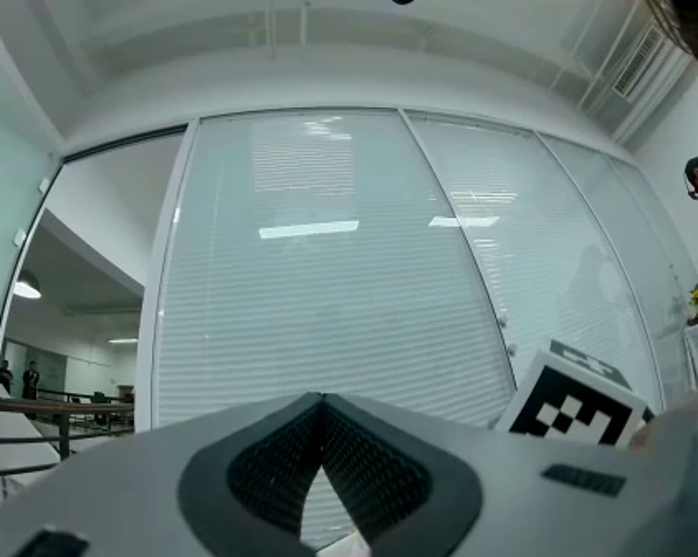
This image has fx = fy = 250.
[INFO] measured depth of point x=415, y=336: 73.2 cm.
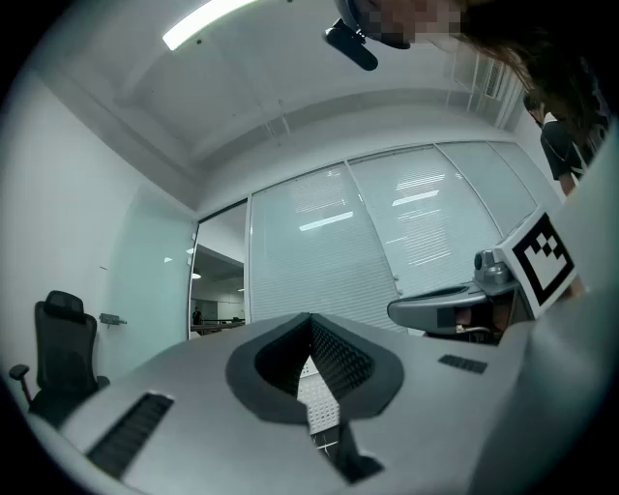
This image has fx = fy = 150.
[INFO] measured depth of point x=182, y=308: 124.6 cm.
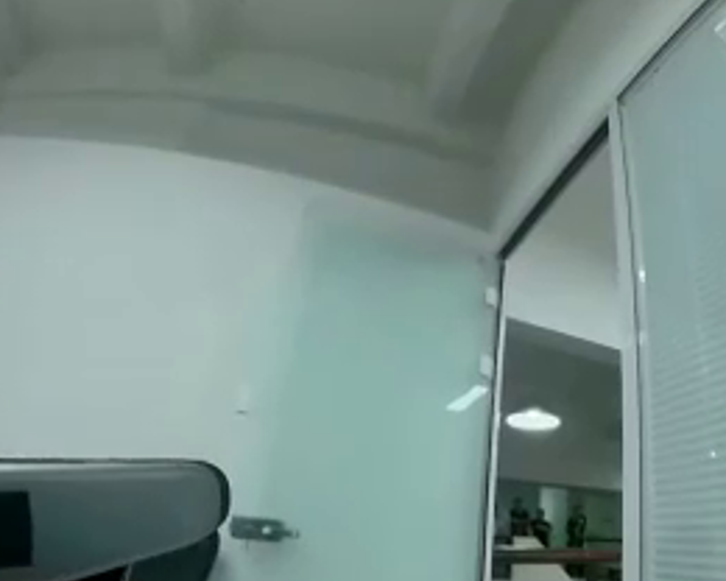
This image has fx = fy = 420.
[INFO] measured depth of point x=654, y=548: 52.6 cm.
